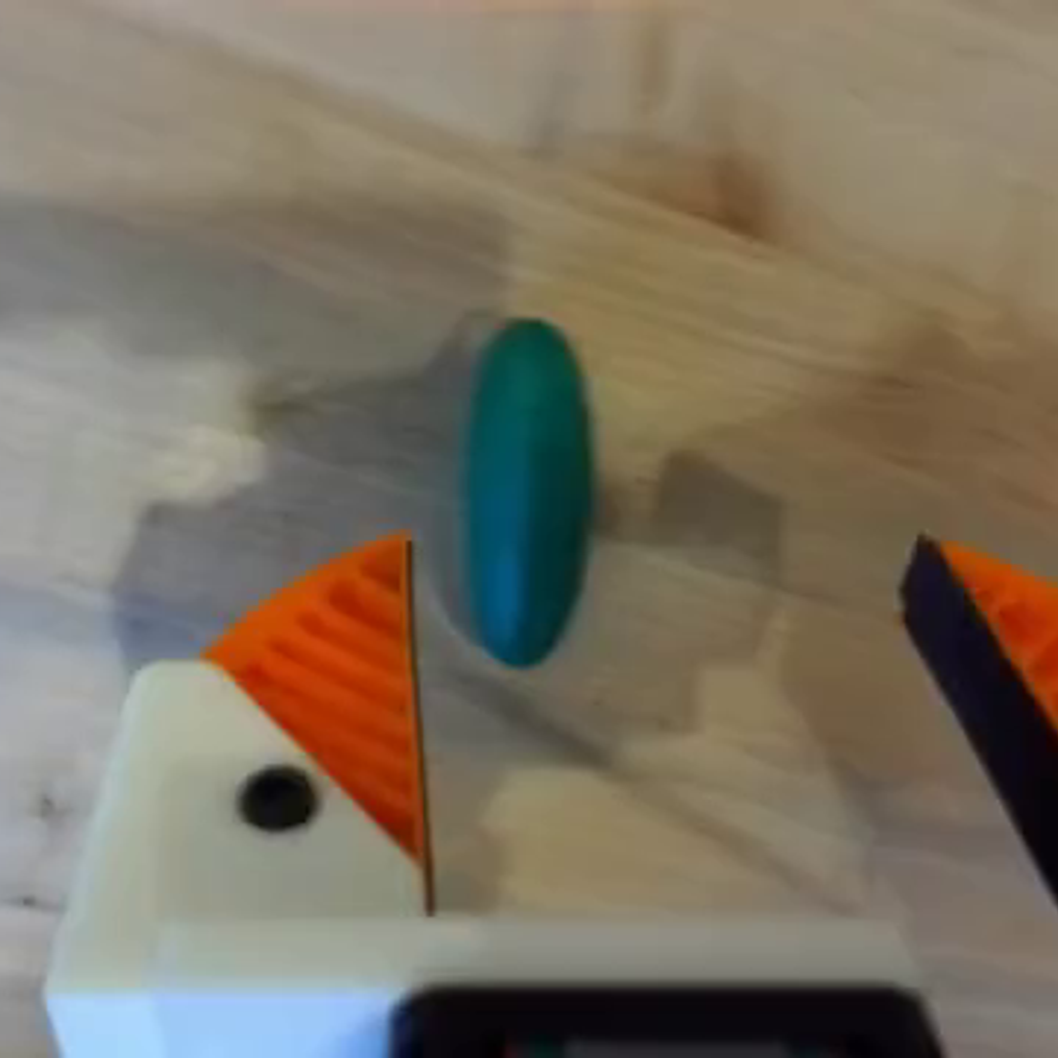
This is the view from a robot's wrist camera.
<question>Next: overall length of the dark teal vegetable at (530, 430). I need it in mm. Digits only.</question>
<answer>87</answer>
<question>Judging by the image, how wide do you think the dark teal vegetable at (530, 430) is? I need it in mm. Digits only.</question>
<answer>32</answer>
